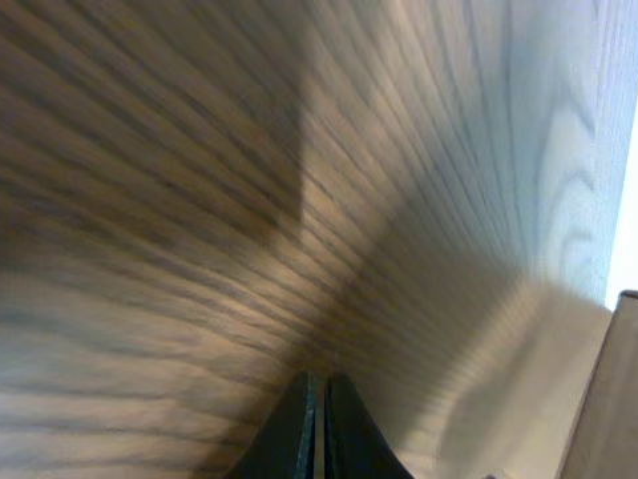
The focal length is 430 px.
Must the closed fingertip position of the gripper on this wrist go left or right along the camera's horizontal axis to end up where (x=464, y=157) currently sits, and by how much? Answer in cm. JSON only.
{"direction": "right", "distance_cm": 5.9}

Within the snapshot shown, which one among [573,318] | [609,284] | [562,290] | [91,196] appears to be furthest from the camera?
[609,284]

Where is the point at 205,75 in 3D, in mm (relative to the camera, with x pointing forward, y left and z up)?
(83, 22, 32)

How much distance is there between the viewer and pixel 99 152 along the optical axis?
7.5 centimetres

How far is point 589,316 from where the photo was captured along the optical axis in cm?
78.1

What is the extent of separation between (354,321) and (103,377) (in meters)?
0.095

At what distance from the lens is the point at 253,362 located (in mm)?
135

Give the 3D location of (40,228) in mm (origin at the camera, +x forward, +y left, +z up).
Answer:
(74, 48, 2)

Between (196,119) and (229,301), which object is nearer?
(196,119)

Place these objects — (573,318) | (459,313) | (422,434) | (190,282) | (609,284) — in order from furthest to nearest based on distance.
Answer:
(609,284), (573,318), (422,434), (459,313), (190,282)

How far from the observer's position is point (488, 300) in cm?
28.6

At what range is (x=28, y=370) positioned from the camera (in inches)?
3.30

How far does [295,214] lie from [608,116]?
276mm

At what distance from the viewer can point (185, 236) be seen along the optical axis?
96 millimetres

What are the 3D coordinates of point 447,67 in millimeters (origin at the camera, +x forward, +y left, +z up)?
(137, -41, 55)

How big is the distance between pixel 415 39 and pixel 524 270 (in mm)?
244

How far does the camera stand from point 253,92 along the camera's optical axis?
0.092 metres

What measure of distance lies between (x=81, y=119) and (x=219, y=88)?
2.7cm

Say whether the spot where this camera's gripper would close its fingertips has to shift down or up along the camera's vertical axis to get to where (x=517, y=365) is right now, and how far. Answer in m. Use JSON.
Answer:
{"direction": "down", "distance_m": 0.106}

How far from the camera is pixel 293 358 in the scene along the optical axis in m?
0.150

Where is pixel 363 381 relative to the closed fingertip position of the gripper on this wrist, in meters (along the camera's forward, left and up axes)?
(0.107, -0.022, -0.032)

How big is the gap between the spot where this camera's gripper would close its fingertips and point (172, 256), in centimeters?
4.3

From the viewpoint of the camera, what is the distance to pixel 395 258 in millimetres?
169

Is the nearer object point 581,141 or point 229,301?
point 229,301

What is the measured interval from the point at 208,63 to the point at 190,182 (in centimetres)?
2.4

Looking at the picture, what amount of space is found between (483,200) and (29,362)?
185 millimetres

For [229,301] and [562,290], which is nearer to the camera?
[229,301]
